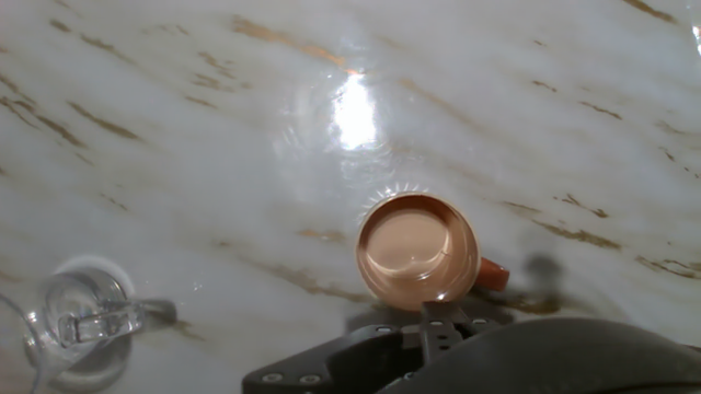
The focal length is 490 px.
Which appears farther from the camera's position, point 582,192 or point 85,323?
point 582,192

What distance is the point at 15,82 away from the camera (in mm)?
435

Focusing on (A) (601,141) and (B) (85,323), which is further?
(A) (601,141)

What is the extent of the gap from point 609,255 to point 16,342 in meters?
0.52

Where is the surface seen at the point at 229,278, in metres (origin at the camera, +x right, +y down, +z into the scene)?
(-0.112, 0.070, 0.435)

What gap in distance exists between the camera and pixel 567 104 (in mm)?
424

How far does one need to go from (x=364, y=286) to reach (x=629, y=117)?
0.27 meters

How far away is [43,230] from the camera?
43.7 centimetres

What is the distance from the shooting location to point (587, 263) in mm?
428

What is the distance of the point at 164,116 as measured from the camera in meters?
0.43

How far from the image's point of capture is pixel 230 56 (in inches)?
16.90

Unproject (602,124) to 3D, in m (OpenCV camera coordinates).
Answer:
(0.209, -0.064, 0.424)

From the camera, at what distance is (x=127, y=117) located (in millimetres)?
433

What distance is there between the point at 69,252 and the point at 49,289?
3.6 cm

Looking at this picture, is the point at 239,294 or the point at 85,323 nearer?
the point at 85,323

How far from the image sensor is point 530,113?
0.42 metres

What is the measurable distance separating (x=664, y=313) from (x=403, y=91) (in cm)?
29.5

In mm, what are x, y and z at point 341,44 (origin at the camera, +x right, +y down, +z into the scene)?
(-14, -133, 427)

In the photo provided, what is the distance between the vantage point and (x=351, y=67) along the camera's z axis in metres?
0.43

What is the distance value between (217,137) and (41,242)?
182 mm

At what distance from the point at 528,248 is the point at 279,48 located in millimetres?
275
